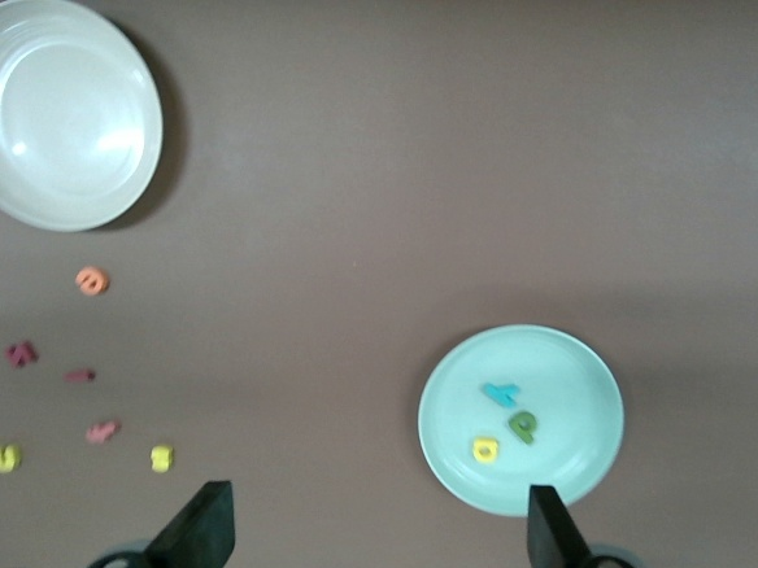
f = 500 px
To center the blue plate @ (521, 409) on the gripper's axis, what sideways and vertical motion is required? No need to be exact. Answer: Right 12 cm, down 8 cm
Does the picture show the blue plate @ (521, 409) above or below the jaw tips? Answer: Above
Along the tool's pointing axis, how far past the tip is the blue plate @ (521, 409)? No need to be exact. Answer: 34 cm
